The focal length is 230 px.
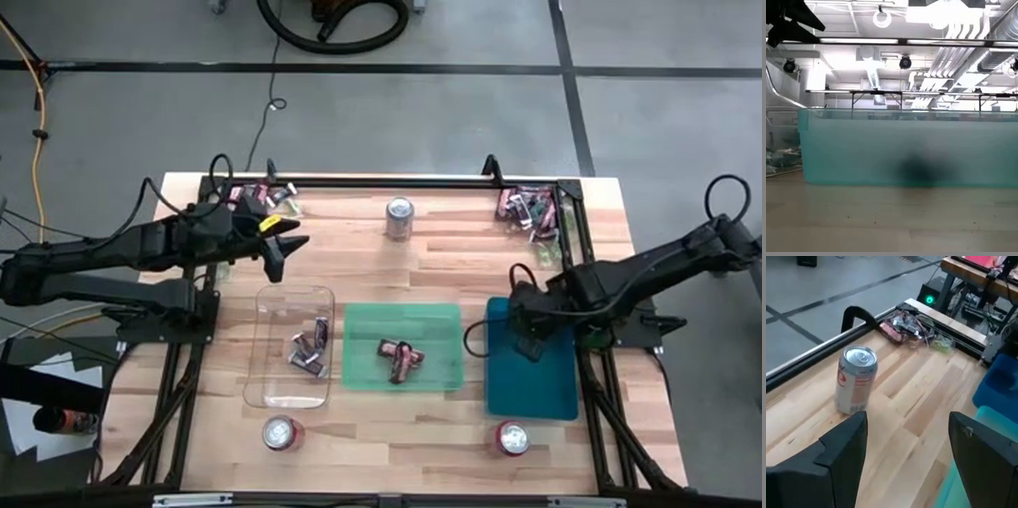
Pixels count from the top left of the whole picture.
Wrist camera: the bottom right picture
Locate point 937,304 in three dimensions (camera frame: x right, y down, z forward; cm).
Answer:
(38.2, -64.5, 189.8)

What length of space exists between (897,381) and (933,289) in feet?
6.142

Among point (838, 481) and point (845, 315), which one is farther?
point (845, 315)

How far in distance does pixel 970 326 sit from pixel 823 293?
1.751 metres

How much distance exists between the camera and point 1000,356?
62.3 cm

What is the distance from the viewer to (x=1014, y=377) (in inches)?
25.01

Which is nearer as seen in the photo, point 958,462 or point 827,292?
point 958,462

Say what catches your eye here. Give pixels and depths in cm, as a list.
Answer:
- black frame rail [769, 376]: 43.2 cm

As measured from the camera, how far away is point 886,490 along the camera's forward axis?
350mm

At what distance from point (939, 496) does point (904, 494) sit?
59 mm

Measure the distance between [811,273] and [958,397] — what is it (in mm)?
3094

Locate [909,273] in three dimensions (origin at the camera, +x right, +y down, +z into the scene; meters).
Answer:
(0.296, -1.874, 3.938)

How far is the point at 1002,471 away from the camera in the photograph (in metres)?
0.066

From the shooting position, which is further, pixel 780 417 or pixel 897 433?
pixel 897 433

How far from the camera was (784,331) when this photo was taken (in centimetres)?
198.0

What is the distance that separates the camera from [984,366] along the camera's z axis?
68.2 centimetres

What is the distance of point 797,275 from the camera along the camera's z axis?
9.280 ft

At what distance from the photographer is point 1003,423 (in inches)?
17.55
